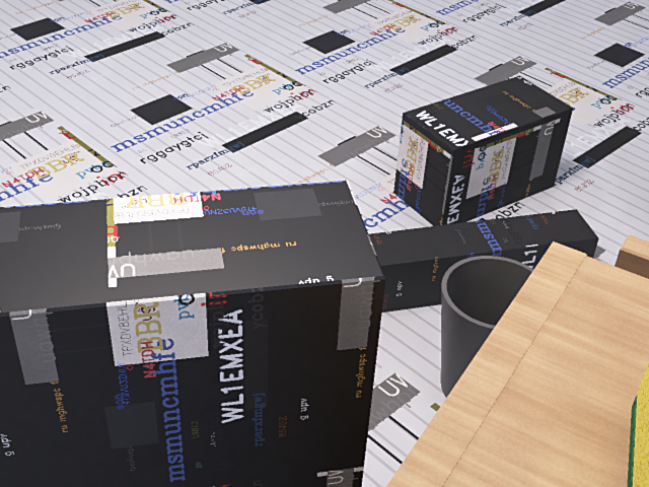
Of pixel [237, 422] and the box located at [480, 150], which is a longer way from the camera? Format: JSON
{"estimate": "box located at [480, 150]"}
distance from camera to pixel [401, 367] (millimetres)? Format: JSON
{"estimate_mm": 622}
Any idea how far the box located at [480, 150] is from pixel [411, 237] (millimetres)? Format: JSON
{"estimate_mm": 105}
What is the depth value of pixel [488, 212] (millimetres)? Format: JSON
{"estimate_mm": 766}
I want to know how far pixel [61, 483] is from the camera. Give it in millimetres. Format: JSON
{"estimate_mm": 306}
Does pixel [411, 237] sit beyond the 400 mm mark from the camera? Format: JSON
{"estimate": true}
Please estimate how far pixel [469, 347] lies from pixel [488, 212]. Give it in millimetres. Format: JSON
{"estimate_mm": 237}
Find the distance between pixel [459, 270] and the camera. Give it in millimetres. Format: JSON
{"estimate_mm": 578}
